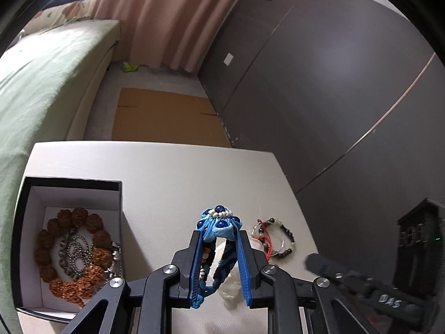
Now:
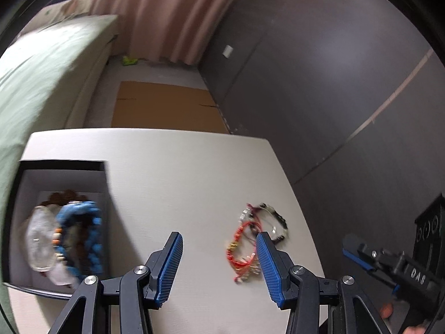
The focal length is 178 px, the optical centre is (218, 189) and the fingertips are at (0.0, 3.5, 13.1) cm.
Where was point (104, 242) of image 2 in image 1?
[119, 260]
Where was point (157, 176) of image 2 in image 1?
[167, 192]
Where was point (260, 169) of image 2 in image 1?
[267, 183]
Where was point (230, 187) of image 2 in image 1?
[239, 202]
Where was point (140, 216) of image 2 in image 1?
[152, 234]
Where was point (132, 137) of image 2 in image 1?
[139, 151]
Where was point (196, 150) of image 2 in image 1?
[204, 165]
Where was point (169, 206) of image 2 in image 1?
[180, 223]
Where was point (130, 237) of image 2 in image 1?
[144, 255]
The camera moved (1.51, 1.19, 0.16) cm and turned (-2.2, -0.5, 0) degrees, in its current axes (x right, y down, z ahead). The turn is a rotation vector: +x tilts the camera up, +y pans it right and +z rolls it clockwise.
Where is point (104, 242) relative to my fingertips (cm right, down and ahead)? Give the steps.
Match in image 1: (119, 260)
Lens distortion: too large to triangulate
Estimated depth ≈ 11.2 cm
Right of the camera ≈ -8.8 cm
Down from the camera ≈ 4.0 cm
Offset = (right, down, depth) - fingertips = (-8.8, 4.0, 11.2) - (0.0, 3.5, 13.1) = (-8.8, 0.5, -1.9) cm
If I closed now, would that point be between the fingertips? no
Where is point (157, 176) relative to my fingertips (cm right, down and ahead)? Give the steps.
Match in image 1: (167, 192)
Lens distortion: too large to triangulate
Estimated depth ≈ 21.2 cm
Right of the camera ≈ -7.5 cm
Down from the camera ≈ -1.7 cm
Offset = (right, down, depth) - fingertips = (-7.5, -1.7, 21.2) - (0.0, 3.5, 13.1) = (-7.5, -5.2, 8.1) cm
If I closed now, would that point be between the fingertips? no
